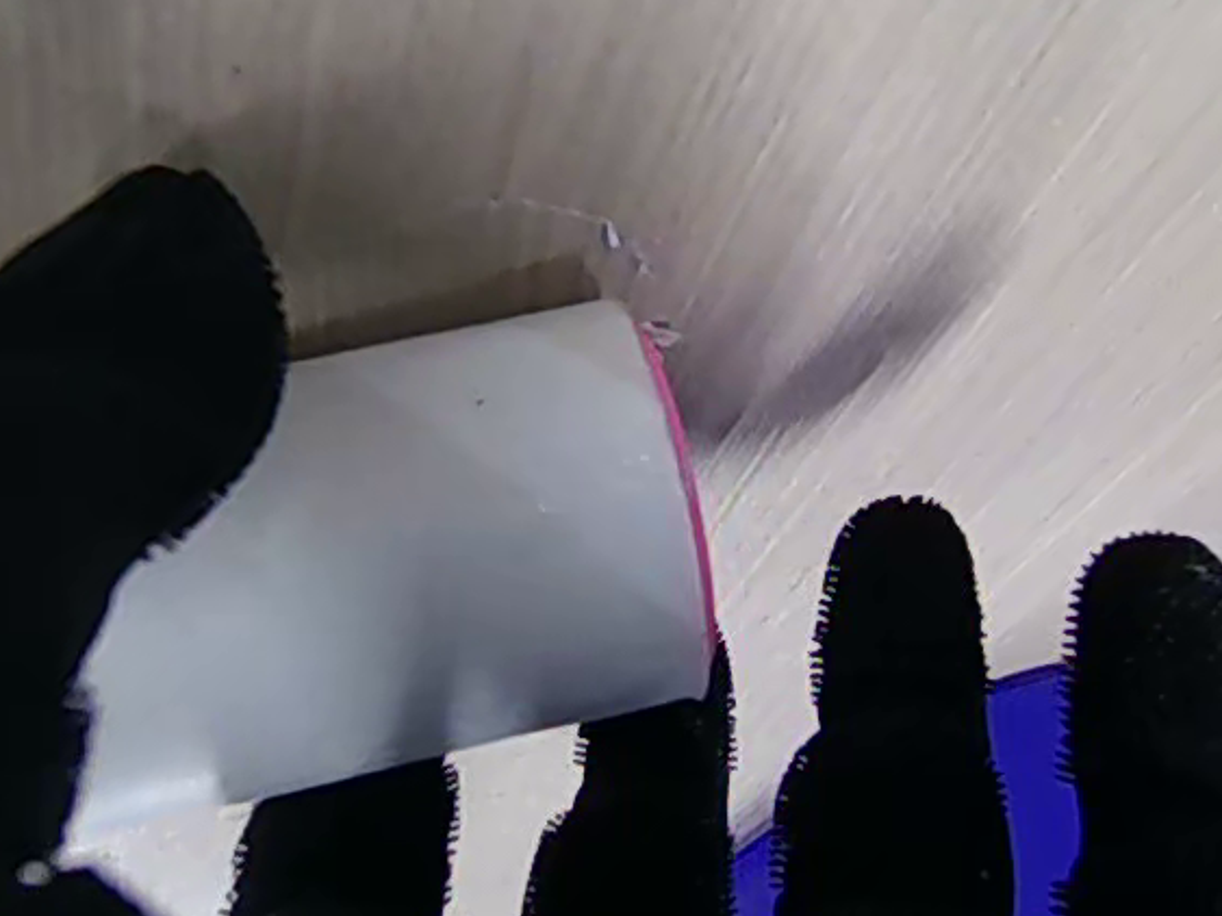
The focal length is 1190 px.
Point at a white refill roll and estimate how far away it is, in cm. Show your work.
Position in the image: (435, 593)
Endpoints: (316, 361), (407, 761)
Size in the image = √((407 - 316)² + (761 - 361)²) = 410 px
True size ≈ 4.1 cm
Distance = focal length × true size / size in the image = 1190 × 4.1 / 410 = 11.9 cm
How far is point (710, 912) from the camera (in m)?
0.13
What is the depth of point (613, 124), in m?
0.12
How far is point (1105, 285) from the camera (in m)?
0.16
